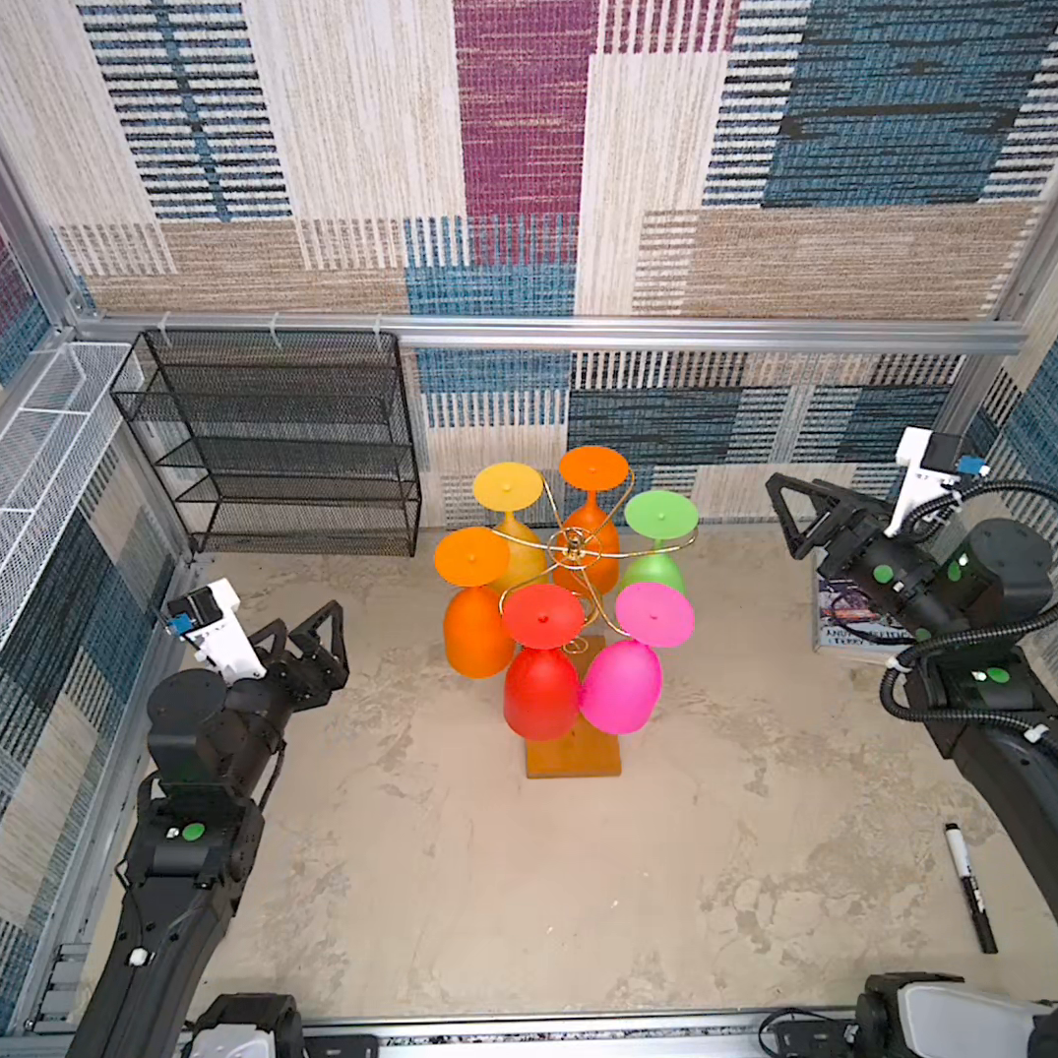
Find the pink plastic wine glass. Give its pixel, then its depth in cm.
(620, 697), 78.4 cm
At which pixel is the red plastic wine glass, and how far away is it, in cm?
(541, 692), 75.8 cm
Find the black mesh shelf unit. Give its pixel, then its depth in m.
(260, 442), 1.126 m
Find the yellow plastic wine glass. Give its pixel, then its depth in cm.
(509, 487), 80.6 cm
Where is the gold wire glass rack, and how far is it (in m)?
(576, 754), 0.961 m
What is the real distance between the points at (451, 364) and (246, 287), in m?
0.275
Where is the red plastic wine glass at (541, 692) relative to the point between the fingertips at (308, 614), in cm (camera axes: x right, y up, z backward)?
23.3, -7.9, -1.5
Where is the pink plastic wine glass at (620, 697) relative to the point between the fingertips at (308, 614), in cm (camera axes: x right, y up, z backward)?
31.6, -8.7, -4.1
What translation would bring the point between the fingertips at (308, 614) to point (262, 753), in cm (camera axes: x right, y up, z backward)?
-0.7, -11.5, 11.6
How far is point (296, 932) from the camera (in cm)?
84.2
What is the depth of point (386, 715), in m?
1.015
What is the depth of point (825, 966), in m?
0.817
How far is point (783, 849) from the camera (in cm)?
90.5
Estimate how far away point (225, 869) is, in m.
0.541
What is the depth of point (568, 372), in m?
1.056
